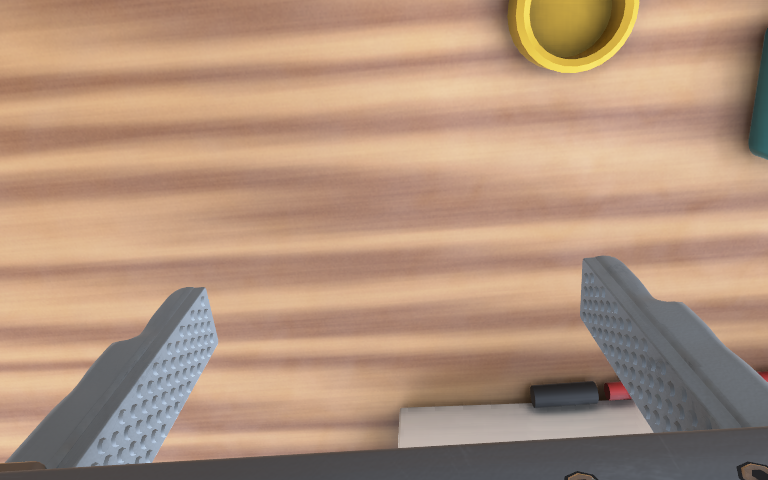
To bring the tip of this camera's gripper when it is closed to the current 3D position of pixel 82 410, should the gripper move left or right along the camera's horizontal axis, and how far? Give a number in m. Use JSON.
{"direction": "left", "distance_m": 0.064}

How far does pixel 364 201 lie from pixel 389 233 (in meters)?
0.031

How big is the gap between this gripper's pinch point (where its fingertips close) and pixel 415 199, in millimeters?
234

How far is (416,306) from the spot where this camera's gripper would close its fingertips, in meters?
0.263

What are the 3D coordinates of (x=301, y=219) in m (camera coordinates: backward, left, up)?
(-0.398, 0.061, 0.015)

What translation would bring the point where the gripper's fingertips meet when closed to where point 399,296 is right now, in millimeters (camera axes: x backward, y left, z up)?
(-257, -9, -25)

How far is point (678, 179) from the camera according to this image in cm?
38.2

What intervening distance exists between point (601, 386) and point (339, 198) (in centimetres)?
26.7

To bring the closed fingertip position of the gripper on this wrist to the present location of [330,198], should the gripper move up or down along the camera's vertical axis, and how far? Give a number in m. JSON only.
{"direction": "up", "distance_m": 0.049}

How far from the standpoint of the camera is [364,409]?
0.460 meters

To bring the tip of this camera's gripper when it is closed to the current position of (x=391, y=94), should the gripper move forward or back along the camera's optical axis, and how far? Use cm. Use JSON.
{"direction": "forward", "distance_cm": 20.1}

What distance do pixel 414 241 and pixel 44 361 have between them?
32.5 centimetres

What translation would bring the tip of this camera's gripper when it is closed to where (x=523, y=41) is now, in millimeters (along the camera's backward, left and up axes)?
(-162, -81, 138)

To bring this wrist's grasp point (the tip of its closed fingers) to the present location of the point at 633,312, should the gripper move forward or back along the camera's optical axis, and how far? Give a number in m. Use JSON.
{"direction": "back", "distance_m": 0.037}

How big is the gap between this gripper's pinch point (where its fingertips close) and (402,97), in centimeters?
23.2

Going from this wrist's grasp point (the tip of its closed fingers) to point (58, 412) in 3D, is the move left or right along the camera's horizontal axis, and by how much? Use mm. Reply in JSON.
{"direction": "left", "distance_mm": 69}

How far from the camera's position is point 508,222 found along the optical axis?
39.6 cm

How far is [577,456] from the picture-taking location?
7.0cm

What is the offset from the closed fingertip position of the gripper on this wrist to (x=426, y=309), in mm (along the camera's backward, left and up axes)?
(-261, -31, -36)

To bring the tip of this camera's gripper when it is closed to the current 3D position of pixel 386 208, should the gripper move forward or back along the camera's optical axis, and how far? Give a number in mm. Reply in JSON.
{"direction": "forward", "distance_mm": 231}
